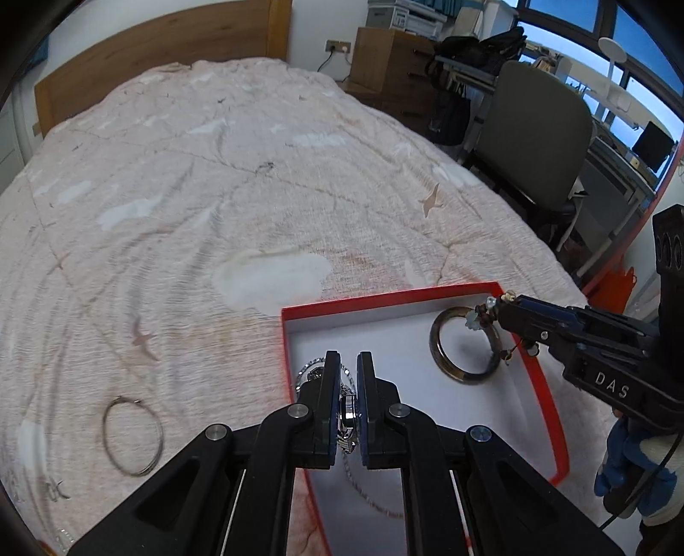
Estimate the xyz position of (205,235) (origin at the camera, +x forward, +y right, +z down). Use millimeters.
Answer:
(259, -159, -63)

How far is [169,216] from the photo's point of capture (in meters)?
0.273

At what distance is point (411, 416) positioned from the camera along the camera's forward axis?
0.076 m

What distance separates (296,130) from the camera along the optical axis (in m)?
0.464

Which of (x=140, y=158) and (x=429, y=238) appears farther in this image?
(x=140, y=158)

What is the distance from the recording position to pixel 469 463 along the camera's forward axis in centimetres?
5.7

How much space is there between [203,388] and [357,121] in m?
0.567

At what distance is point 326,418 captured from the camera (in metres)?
0.078

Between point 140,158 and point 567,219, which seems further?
point 567,219

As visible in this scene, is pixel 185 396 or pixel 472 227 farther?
pixel 472 227

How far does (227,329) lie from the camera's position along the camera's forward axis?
0.662ft

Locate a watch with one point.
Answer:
[347,421]

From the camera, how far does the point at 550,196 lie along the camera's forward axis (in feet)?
2.113

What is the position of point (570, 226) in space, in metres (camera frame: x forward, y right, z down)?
(0.850, 1.011, -0.292)

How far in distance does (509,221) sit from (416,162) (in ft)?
0.585

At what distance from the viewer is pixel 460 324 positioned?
9.31 inches

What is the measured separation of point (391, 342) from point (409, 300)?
0.040 metres

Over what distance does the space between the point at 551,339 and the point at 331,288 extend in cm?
18.4
